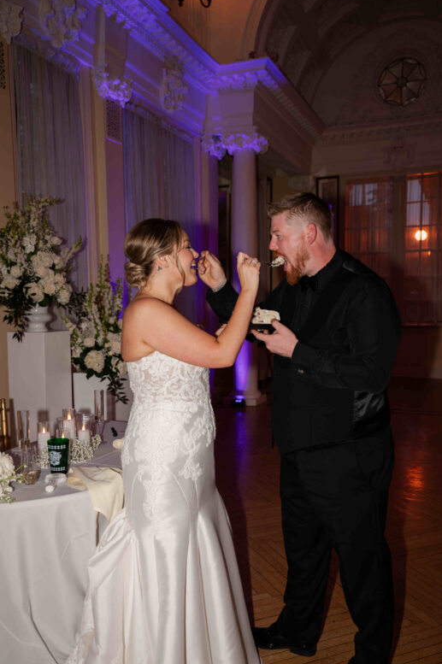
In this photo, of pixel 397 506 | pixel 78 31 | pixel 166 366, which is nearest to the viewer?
pixel 166 366

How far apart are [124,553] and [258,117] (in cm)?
771

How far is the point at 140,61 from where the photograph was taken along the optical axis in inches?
263

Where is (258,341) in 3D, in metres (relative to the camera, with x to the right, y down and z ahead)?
(0.15, 0.04, 2.40)

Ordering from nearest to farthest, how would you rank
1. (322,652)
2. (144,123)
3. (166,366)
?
(166,366), (322,652), (144,123)

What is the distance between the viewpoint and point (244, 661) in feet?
6.67

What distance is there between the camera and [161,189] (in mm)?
7475

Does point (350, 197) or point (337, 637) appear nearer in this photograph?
point (337, 637)

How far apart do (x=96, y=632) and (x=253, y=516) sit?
2357 mm

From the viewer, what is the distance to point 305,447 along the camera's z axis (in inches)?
86.7

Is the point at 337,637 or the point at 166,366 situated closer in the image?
the point at 166,366

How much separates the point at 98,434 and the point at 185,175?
604 centimetres

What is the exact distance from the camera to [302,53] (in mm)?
10707

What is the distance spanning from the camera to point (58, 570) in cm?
215

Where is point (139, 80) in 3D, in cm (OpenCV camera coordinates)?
(-93, -285, 671)

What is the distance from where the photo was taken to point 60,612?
2190 mm

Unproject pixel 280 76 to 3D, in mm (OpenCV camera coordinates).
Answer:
(858, -3679, 8566)

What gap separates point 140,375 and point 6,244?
2.15m

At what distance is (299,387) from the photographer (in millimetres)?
2240

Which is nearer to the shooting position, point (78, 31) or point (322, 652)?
point (322, 652)

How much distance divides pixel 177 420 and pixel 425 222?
10579mm

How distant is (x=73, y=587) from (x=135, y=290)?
4.95 meters

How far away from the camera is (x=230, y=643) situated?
199cm
